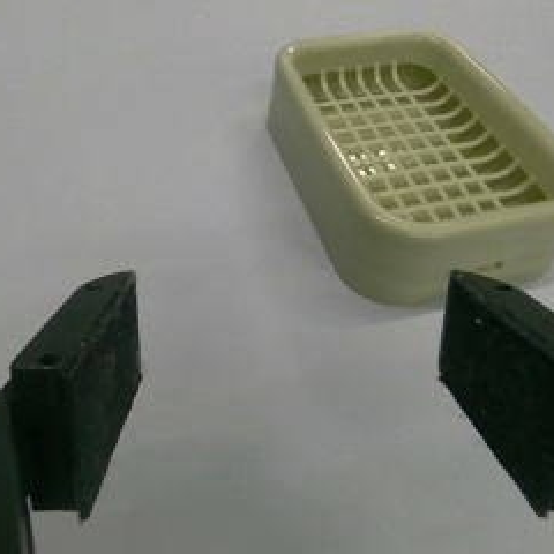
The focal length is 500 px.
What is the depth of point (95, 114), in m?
0.237
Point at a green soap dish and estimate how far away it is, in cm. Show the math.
Location: (444, 185)
Endpoints: (307, 210), (526, 106)
Size in the image = sqrt((526 - 307)^2 + (210 - 106)^2) = 242 px
True size ≈ 9.1 cm
Depth = focal length * true size / size in the image = 500 * 9.1 / 242 = 18.8 cm
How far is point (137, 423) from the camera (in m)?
0.146
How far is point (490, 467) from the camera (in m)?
0.138
